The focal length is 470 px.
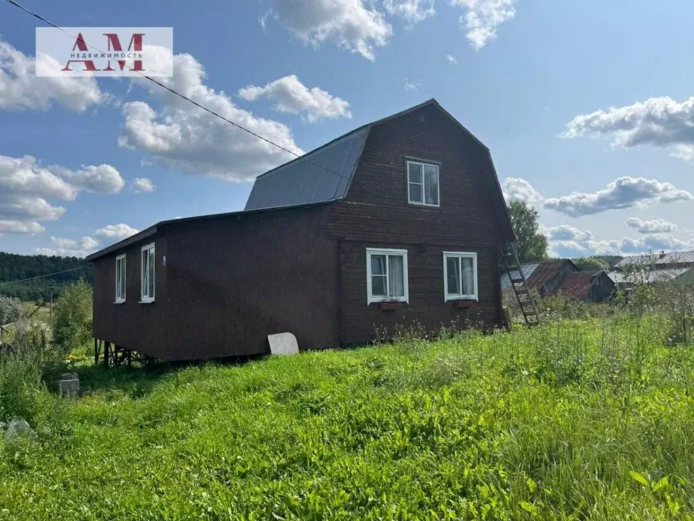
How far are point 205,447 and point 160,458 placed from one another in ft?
1.49

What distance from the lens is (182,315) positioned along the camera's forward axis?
990 cm

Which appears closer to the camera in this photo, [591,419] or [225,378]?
[591,419]

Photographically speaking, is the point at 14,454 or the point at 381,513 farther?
the point at 14,454

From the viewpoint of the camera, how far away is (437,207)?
46.1 feet

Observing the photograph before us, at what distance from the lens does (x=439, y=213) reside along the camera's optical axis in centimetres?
1409

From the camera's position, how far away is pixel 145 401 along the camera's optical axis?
743 centimetres

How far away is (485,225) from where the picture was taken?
1512 cm

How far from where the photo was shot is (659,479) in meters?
3.01

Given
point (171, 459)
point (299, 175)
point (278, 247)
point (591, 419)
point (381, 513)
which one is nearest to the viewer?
point (381, 513)

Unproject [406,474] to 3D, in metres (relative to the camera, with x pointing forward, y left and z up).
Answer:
(3.70, -0.47, -1.68)

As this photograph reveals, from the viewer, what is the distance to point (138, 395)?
830 centimetres

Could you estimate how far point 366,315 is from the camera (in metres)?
12.5

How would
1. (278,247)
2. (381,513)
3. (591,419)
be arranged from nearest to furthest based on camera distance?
1. (381,513)
2. (591,419)
3. (278,247)

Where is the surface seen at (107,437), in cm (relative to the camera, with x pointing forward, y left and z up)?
(582, 296, -219)

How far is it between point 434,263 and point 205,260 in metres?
6.77

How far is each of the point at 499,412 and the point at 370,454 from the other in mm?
1336

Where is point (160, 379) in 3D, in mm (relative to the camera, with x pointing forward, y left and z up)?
(9078, 3600, -2293)

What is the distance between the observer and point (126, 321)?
1338 centimetres

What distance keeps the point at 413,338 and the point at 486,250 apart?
6247 millimetres

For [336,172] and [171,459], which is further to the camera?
[336,172]

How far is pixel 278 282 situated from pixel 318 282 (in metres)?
1.12

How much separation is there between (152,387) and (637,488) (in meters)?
7.74
